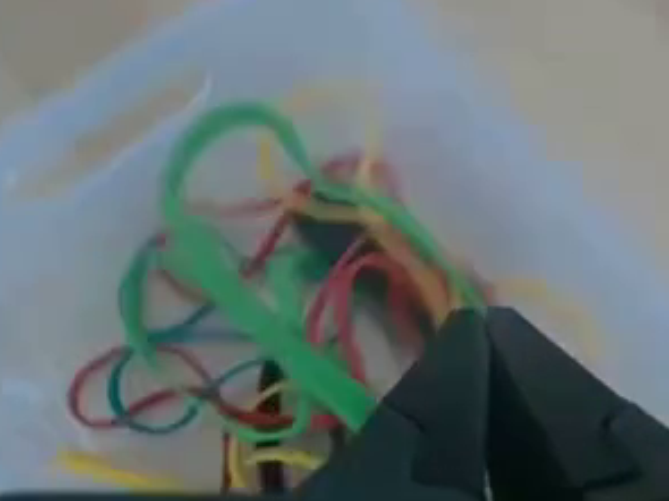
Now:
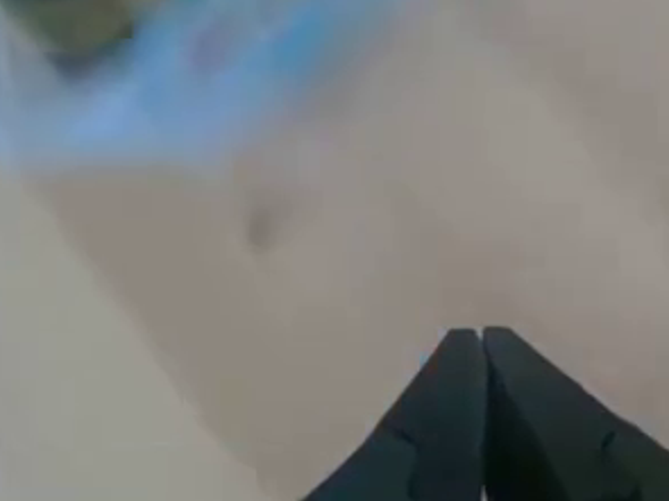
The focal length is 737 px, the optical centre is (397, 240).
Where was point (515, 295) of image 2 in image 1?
out of view
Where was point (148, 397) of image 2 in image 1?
out of view
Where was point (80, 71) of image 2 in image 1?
out of view
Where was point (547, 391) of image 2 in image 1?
on the gripper
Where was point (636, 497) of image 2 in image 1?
on the gripper
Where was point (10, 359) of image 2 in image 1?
out of view
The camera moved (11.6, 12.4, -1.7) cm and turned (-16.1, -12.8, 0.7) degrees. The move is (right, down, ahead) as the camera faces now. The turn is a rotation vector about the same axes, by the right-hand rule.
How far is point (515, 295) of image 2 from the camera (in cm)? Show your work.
Same point in image 1: out of view, so can't triangulate
Estimated depth ≈ 21.2 cm
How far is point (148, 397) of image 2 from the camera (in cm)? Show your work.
Same point in image 1: out of view, so can't triangulate
Estimated depth ≈ 23.1 cm
